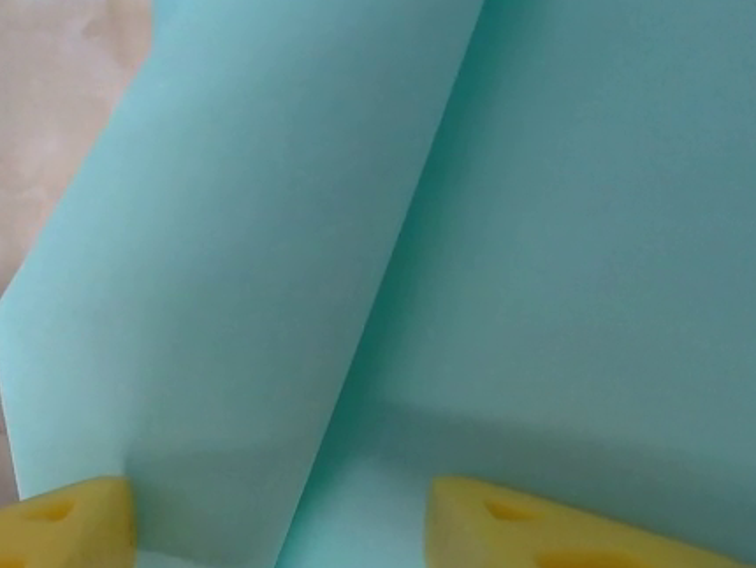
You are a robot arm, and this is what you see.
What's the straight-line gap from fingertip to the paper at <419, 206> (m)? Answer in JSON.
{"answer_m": 0.045}
